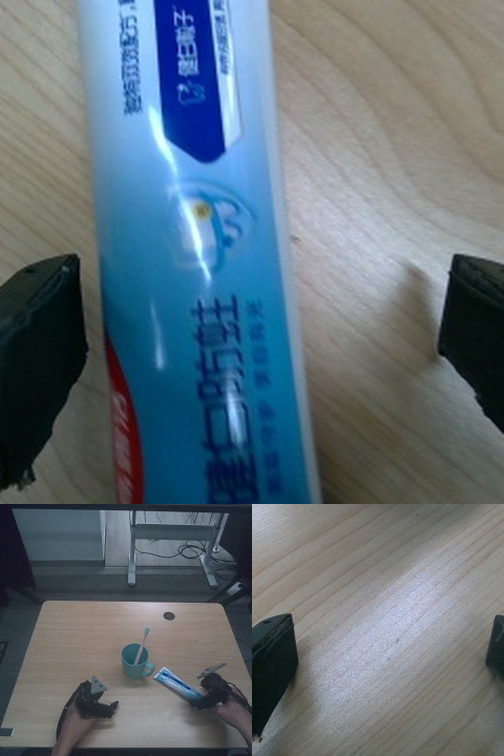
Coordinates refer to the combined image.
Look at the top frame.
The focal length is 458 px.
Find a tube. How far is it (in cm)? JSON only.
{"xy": [198, 261], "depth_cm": 7.9}
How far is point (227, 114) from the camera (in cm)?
8.5
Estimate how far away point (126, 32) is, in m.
0.088
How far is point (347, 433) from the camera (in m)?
0.106
